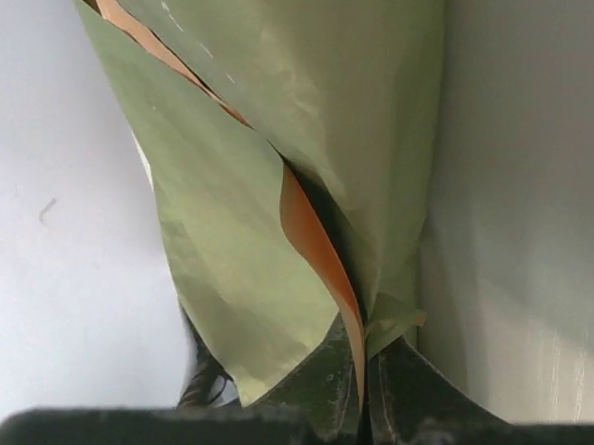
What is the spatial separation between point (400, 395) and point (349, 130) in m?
0.049

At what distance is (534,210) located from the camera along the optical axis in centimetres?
11.4

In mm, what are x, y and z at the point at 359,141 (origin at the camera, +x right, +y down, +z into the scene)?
(12, -15, 101)

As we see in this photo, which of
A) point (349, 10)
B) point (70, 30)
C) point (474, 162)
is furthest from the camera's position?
point (70, 30)

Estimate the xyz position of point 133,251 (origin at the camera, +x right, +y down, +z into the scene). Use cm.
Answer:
(-21.8, 4.0, 75.6)

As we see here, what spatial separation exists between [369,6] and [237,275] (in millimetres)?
128

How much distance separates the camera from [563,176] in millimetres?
103

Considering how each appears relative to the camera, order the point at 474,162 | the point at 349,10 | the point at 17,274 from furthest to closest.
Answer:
1. the point at 17,274
2. the point at 474,162
3. the point at 349,10

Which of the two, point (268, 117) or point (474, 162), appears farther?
point (474, 162)

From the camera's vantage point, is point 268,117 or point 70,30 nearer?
point 268,117

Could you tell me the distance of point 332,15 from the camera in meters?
0.092

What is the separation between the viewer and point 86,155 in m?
0.683

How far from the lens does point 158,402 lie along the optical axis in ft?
2.839

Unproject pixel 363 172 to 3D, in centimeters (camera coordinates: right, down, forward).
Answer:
(1.3, -1.0, 10.3)

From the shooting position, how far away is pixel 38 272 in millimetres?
709

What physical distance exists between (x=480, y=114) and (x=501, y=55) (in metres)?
0.016

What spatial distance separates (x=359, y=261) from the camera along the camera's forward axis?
0.363 feet

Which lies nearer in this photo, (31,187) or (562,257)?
(562,257)

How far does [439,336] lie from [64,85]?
1.943 feet

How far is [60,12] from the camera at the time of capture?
2.016ft

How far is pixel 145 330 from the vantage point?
807mm

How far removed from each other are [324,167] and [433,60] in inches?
1.34
